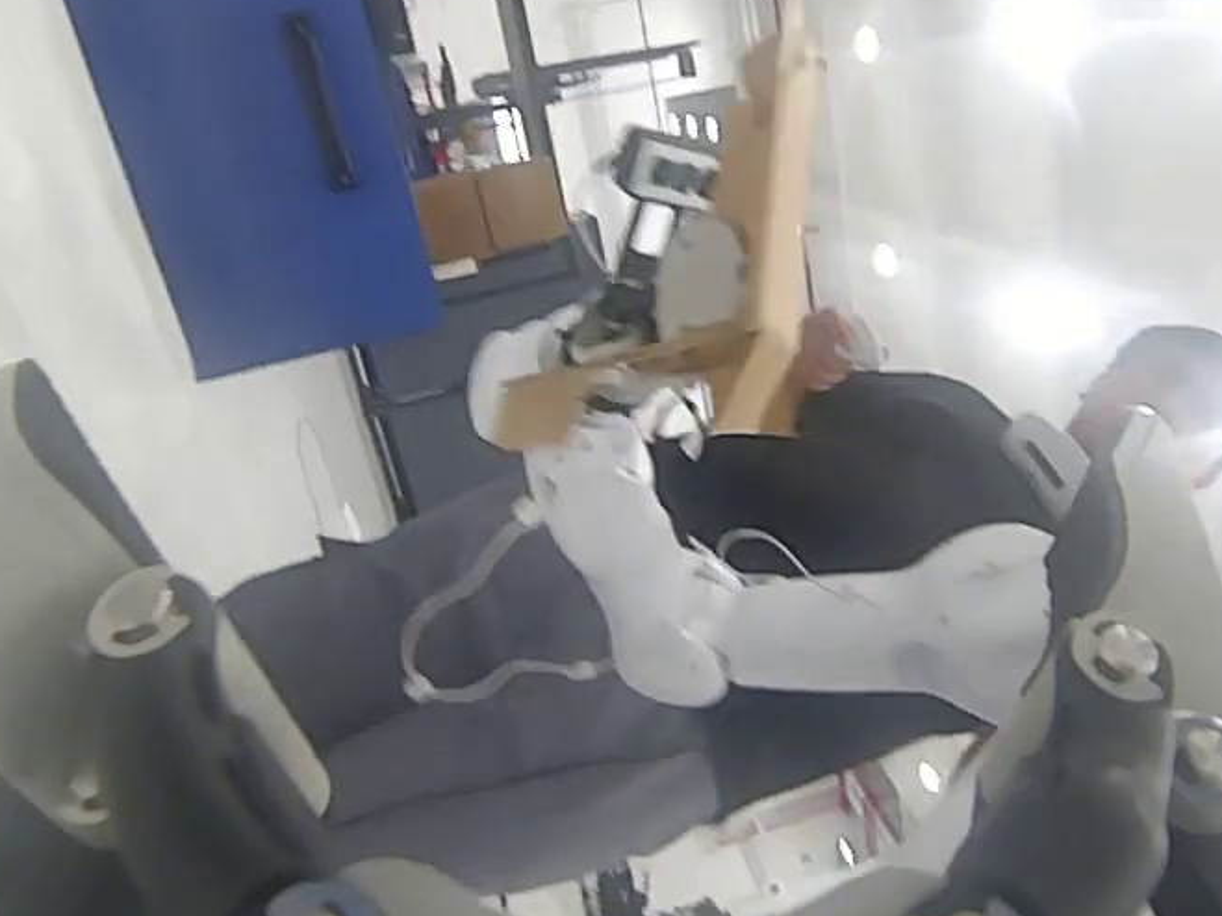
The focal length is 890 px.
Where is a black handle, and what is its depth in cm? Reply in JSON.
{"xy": [293, 28], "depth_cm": 67.7}
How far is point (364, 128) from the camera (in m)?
0.722
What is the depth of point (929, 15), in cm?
688.7
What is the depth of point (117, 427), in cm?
52.0
